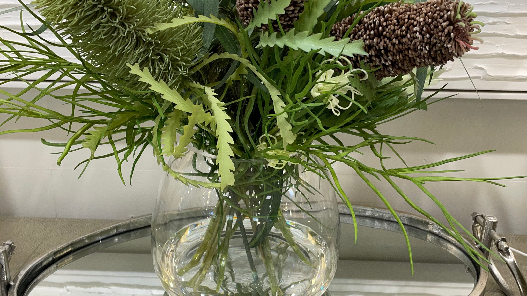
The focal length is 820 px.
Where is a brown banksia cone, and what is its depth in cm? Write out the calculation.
Pixel: (411, 35)
Opposite edges: (332, 35), (478, 27)
Span in pixels = sqrt((478 - 332)**2 + (35 - 27)**2) = 146 px
Real span ~ 13.3 cm
Depth = focal length * real span / span in pixels = 820 * 13.3 / 146 = 74.7 cm
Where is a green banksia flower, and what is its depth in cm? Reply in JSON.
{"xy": [115, 15], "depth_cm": 75.4}
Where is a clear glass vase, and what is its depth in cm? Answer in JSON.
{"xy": [244, 260], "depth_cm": 97.7}
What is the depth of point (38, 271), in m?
1.187
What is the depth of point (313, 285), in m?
1.018
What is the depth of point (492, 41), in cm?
131.8
